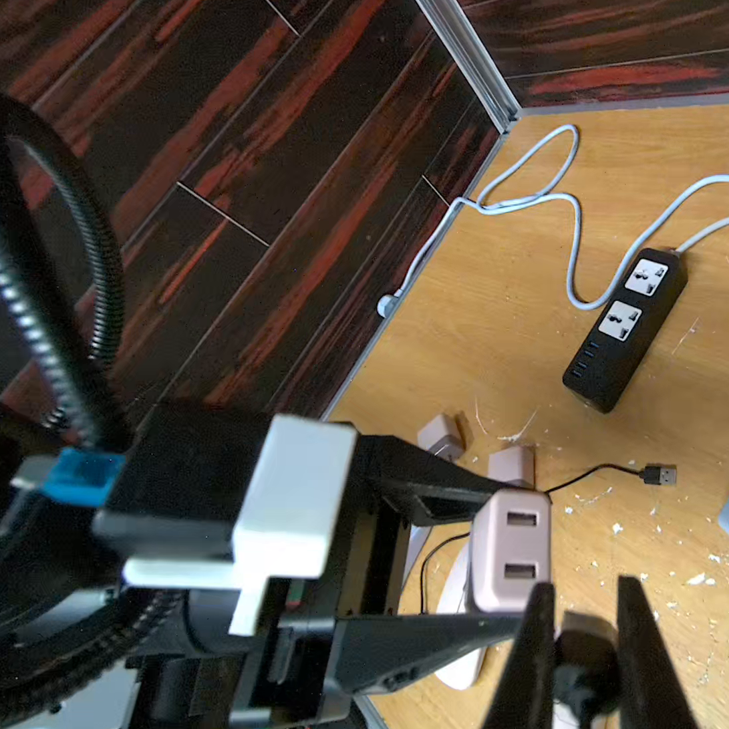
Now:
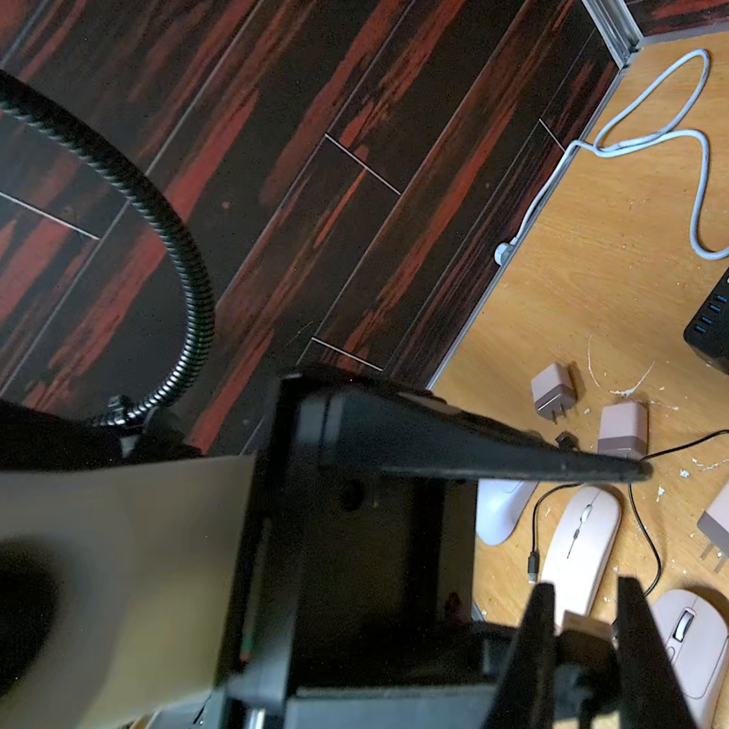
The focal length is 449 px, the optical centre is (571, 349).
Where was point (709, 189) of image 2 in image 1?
[581, 247]
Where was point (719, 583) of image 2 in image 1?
[603, 610]
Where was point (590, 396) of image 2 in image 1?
[478, 444]
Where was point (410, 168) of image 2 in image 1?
[280, 220]
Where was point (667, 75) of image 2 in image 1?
[543, 144]
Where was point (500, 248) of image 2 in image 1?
[384, 300]
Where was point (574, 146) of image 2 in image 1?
[458, 202]
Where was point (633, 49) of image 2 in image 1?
[512, 118]
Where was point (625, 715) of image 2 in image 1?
on the gripper
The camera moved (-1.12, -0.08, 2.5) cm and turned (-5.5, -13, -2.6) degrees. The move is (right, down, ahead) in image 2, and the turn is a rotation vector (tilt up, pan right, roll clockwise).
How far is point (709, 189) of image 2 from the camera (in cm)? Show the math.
Same point in image 1: (581, 247)
Lens distortion: small, but non-square pixels can throw off triangulation
Depth by eye ≈ 49.2 cm
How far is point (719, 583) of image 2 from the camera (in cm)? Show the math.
Same point in image 1: (603, 610)
Lens distortion: small, but non-square pixels can throw off triangulation
Depth by eye ≈ 33.3 cm
